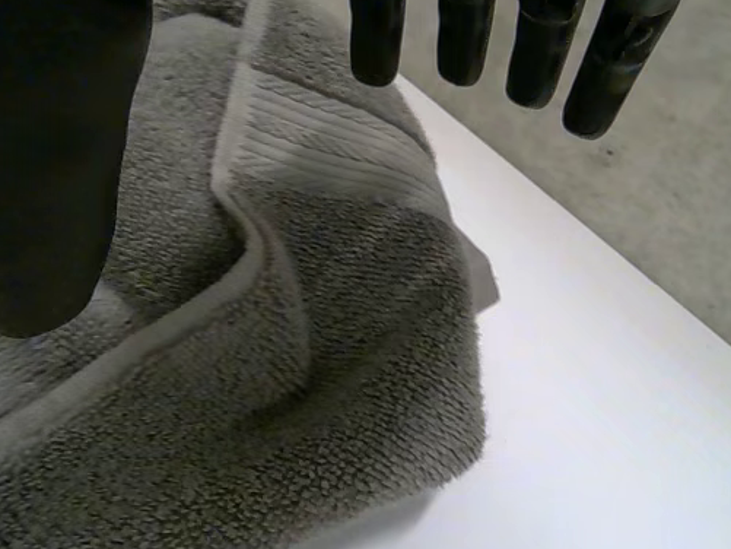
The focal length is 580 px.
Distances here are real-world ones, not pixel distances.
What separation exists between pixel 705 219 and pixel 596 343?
0.233 m

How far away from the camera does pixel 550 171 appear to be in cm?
65.7

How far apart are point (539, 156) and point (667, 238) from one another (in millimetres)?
164

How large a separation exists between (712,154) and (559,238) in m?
0.177

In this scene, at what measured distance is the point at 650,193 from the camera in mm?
613

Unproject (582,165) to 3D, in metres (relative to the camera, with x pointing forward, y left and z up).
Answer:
(0.639, -0.243, 0.122)

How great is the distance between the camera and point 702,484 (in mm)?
425

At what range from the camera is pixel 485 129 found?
68.2cm

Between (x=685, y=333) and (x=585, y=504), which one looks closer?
(x=585, y=504)

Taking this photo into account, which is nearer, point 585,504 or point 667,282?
point 585,504

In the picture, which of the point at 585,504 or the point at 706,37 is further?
the point at 706,37

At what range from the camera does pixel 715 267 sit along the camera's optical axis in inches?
23.62

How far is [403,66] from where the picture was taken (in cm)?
71.0

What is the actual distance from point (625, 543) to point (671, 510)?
2.41 inches

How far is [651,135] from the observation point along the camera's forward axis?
0.597 meters

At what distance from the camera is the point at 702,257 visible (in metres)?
0.604

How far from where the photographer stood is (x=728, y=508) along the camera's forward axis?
0.423 metres

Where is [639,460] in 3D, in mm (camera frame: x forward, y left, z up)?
(410, -194, -132)

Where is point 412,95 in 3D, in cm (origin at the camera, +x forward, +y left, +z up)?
(67.8, -5.5, 21.3)

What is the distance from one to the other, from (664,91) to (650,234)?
150 millimetres

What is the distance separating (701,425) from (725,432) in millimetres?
31
